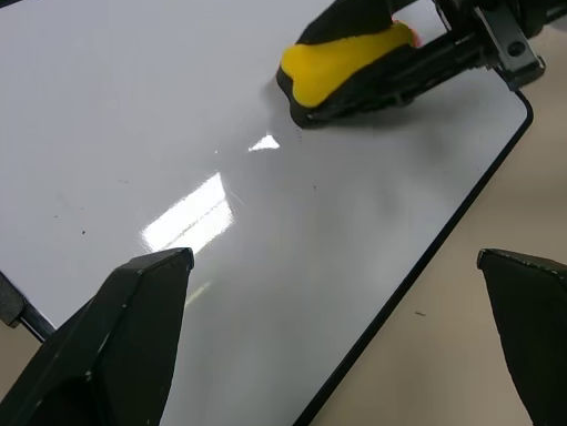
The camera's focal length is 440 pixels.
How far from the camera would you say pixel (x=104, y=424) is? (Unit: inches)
Approximately 2.5 in.

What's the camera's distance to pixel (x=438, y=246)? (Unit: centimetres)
I'd estimate 20.4 cm.

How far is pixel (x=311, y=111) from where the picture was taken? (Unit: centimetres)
The depth is 18.9 cm.

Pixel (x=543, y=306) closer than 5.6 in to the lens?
Yes

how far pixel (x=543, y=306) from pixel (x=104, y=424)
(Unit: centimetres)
That's roughly 7.5 cm.

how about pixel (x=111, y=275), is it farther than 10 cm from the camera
No

